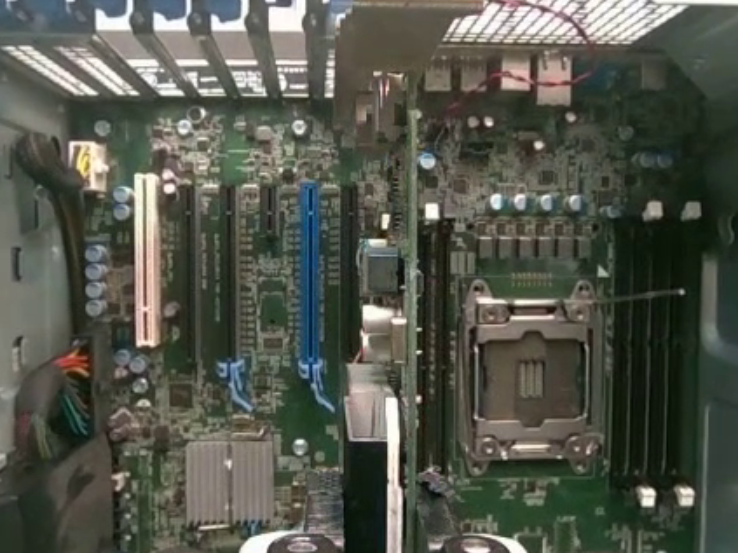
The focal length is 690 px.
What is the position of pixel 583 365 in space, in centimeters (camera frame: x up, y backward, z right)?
(-4.7, -36.4, 11.3)

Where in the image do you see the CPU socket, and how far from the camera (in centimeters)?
(536, 375), 36.3 centimeters

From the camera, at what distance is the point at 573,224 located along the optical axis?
1.192 feet

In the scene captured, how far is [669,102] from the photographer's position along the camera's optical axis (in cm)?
36.5

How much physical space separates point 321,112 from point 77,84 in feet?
0.39

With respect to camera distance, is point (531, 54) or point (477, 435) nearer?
point (531, 54)

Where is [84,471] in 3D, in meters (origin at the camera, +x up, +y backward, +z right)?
(-0.085, -0.293, -0.124)

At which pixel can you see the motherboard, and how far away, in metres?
[225,203], 0.347 metres

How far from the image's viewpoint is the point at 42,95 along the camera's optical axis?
0.31m

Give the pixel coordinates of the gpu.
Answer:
(377, 499)

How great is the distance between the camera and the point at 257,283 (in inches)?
13.90

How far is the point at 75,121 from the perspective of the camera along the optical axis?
0.34 meters

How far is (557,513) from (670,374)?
9.6 cm

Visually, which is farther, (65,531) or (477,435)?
(477,435)

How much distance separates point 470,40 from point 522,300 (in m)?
0.13

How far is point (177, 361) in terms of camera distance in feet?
1.15

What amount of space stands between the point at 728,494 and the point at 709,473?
18 millimetres

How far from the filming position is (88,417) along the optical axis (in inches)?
12.71

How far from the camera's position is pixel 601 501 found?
1.215 feet
